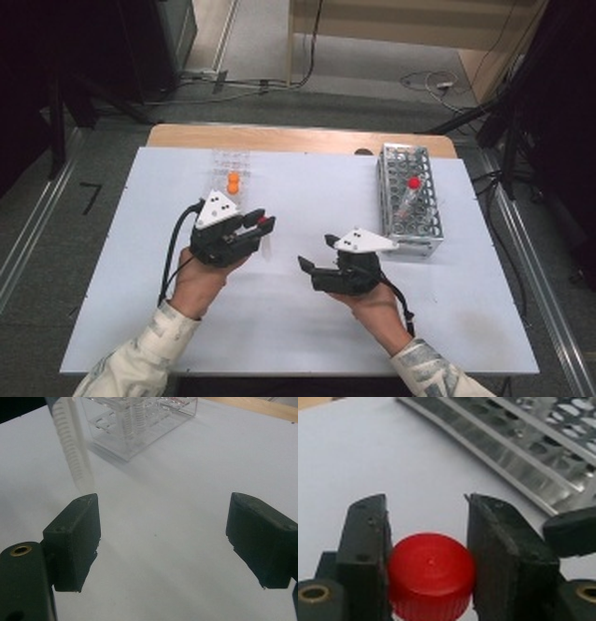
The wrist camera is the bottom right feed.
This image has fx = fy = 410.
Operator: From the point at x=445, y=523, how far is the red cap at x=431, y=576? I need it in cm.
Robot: Roughly 24.4 cm.
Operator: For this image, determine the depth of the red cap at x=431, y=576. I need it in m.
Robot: That's 0.095 m.
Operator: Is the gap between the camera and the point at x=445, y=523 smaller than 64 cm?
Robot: yes
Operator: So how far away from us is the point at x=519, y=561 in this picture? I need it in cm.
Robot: I'd say 7.9 cm.
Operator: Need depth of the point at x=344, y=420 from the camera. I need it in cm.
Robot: Around 41.7 cm.
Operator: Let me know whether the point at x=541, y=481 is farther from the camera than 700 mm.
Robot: no
